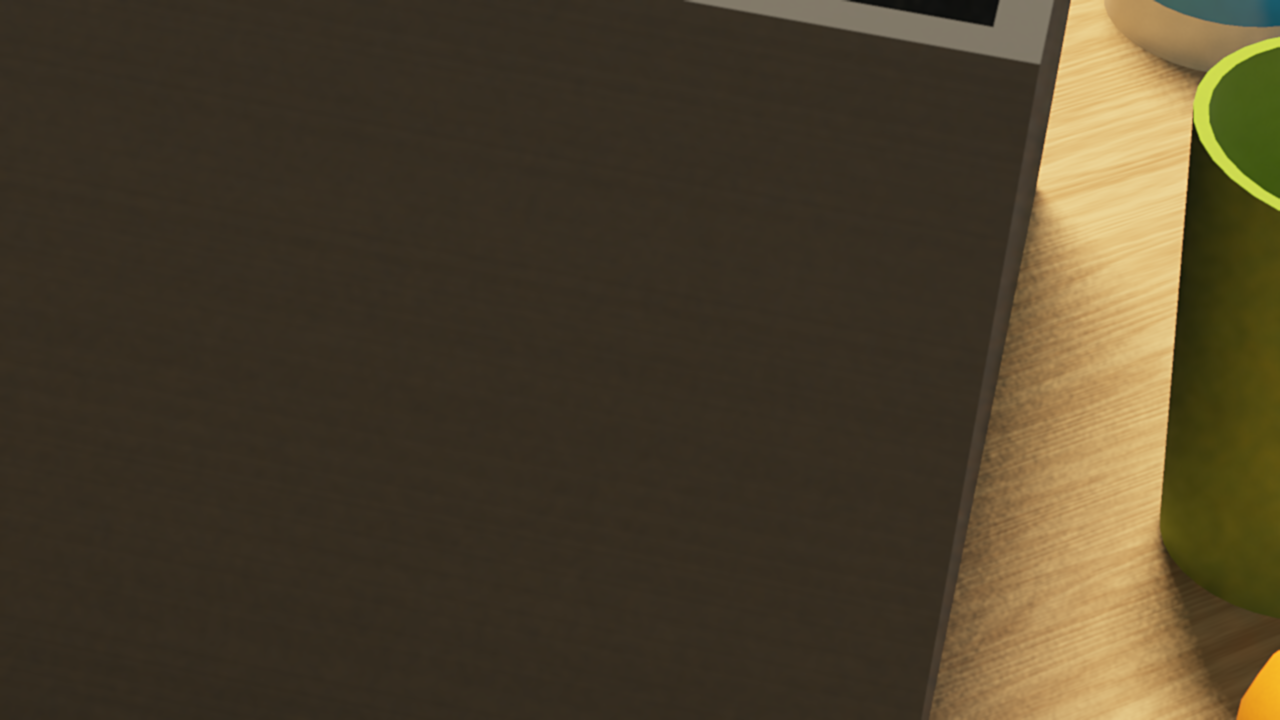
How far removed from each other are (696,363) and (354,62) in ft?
0.23

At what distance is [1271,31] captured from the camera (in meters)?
0.92

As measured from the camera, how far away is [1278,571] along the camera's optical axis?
74.7cm

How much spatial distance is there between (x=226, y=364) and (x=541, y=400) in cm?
5.2

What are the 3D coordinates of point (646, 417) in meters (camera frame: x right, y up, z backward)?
(0.001, -0.009, -0.561)

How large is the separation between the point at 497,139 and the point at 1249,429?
0.24 metres

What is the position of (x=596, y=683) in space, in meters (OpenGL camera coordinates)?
(-0.007, -0.054, -0.597)

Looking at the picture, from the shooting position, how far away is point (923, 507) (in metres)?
0.56

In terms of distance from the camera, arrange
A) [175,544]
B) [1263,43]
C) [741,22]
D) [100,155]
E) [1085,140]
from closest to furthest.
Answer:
[741,22]
[100,155]
[175,544]
[1263,43]
[1085,140]

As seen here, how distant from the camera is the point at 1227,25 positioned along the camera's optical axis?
918 millimetres

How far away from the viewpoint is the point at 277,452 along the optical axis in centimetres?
58.1

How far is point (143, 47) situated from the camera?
53.9 centimetres

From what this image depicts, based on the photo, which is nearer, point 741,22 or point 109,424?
point 741,22

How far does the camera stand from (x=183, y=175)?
552mm

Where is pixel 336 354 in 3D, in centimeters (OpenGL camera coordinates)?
(-4.8, 0.1, -56.6)

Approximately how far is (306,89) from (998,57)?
10.5cm

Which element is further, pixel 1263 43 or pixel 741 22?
pixel 1263 43

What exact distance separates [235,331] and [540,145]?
6.6cm

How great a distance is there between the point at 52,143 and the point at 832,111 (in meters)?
0.12

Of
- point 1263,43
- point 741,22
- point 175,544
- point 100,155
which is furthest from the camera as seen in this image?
point 1263,43

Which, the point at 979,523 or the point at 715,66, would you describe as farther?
the point at 979,523

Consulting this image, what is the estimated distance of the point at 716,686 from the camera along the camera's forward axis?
59.2 centimetres

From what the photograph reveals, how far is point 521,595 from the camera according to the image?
1.932 feet
